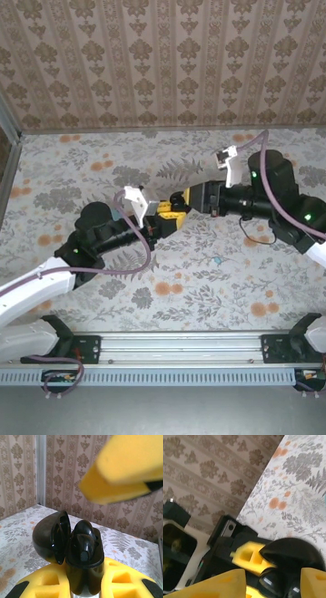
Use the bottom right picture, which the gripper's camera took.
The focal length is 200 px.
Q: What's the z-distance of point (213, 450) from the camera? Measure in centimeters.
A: approximately 70.7 cm
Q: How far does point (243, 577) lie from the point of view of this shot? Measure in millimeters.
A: approximately 103 mm
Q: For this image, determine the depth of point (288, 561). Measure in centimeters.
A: approximately 12.7 cm
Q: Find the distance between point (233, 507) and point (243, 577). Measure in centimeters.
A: approximately 72.4 cm
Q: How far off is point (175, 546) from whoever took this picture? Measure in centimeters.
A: approximately 14.6 cm
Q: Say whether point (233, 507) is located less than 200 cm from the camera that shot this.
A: yes
